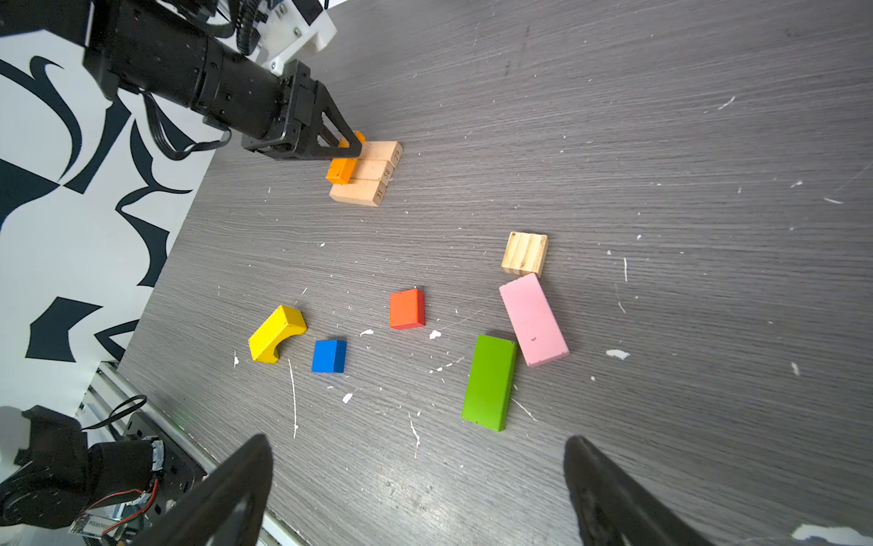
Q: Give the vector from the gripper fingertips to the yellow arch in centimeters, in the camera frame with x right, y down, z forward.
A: (-15.0, 0.9, 23.3)
